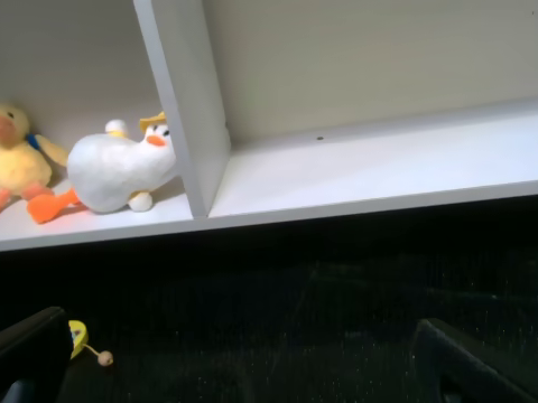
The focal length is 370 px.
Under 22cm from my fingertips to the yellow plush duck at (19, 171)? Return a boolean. False
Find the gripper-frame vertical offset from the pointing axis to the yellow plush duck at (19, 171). 9.3cm down
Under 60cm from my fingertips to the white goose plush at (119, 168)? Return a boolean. True
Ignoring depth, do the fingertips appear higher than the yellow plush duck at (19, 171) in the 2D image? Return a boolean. False
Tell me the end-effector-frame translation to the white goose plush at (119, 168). 12.1cm left, 5.6cm down, 23.7cm forward
